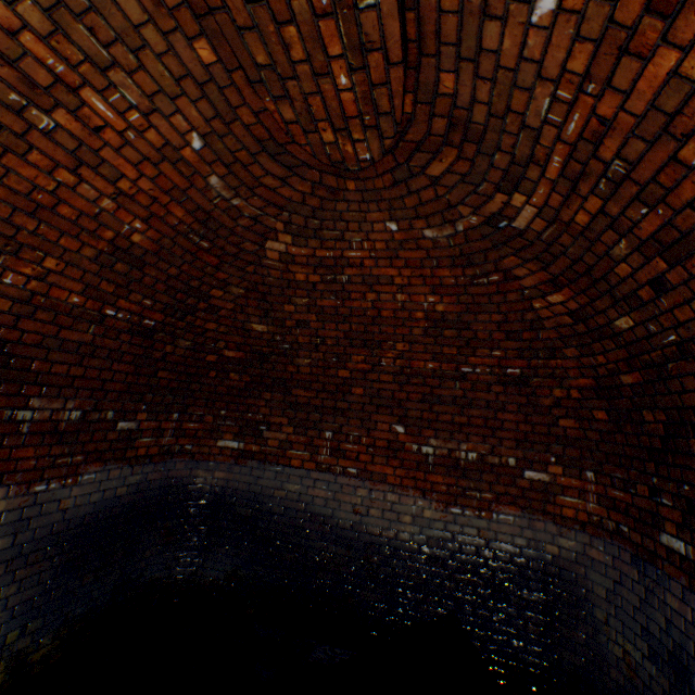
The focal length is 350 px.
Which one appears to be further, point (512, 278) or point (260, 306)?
point (260, 306)

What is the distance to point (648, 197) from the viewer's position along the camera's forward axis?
1631 mm

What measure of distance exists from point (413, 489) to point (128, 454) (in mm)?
2956

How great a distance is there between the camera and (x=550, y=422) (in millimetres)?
3408

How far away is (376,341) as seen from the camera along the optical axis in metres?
3.78

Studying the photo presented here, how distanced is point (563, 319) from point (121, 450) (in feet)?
13.9

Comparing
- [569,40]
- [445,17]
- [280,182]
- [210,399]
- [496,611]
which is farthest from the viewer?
[210,399]

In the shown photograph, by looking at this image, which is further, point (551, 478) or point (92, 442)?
point (551, 478)

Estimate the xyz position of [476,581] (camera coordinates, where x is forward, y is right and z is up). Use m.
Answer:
(3.47, 1.29, -2.34)

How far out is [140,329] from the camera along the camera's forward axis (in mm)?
3236

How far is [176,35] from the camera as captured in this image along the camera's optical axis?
1687mm

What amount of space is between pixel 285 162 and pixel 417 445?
299 cm

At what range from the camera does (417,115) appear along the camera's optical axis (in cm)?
202

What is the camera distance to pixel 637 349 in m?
2.34

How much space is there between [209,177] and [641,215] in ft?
8.72

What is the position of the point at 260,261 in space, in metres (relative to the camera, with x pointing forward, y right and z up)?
(3.46, -0.87, 0.86)

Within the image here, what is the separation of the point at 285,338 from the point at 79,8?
2.93 m

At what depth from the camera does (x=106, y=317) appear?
289cm

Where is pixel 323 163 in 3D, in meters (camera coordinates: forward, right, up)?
(2.38, -0.17, 1.26)

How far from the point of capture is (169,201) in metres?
2.56

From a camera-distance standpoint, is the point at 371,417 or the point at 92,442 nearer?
the point at 92,442

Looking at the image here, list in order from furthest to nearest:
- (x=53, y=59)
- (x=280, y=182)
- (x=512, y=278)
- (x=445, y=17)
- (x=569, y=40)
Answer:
(x=512, y=278) → (x=280, y=182) → (x=53, y=59) → (x=445, y=17) → (x=569, y=40)

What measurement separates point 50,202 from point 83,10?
3.50ft
